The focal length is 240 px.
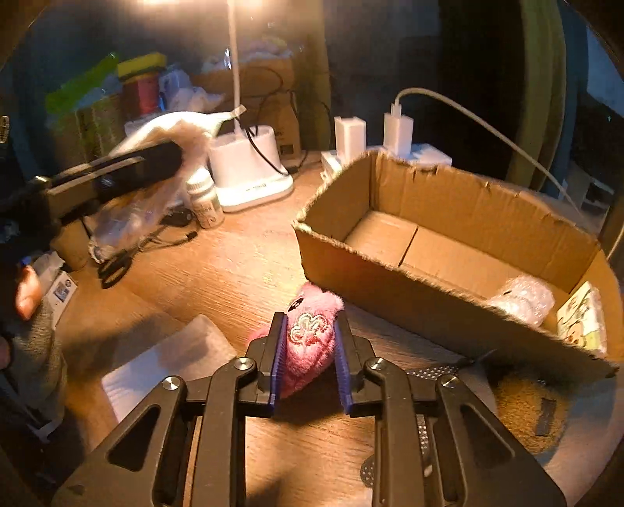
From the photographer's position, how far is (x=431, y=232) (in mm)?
214

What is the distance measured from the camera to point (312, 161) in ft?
1.181

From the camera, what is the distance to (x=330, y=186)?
0.172 m

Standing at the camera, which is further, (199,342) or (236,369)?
(199,342)

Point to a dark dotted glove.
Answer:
(433,374)

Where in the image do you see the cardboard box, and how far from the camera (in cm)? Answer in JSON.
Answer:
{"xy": [390, 300], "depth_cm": 13.6}

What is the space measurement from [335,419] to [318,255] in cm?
10.2

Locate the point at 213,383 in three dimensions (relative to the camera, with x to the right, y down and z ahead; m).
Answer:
(-0.031, 0.042, 0.066)

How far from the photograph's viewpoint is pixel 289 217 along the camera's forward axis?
26.1cm

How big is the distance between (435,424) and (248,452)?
11.2 cm

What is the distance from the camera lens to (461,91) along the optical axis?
0.480 metres

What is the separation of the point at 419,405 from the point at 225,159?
30.3cm

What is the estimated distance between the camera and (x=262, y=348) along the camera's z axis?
91mm

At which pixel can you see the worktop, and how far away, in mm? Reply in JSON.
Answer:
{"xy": [242, 265], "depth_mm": 216}

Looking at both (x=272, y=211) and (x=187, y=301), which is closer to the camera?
(x=187, y=301)

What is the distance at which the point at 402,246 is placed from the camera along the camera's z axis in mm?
206

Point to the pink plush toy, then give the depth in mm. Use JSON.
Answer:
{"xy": [308, 335], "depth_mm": 112}

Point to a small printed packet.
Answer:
[583,320]

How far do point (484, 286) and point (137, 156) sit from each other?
0.250 meters

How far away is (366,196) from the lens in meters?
0.227

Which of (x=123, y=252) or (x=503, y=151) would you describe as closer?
(x=123, y=252)

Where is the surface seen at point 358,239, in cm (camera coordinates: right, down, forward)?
(4.6, -1.4, 21.7)
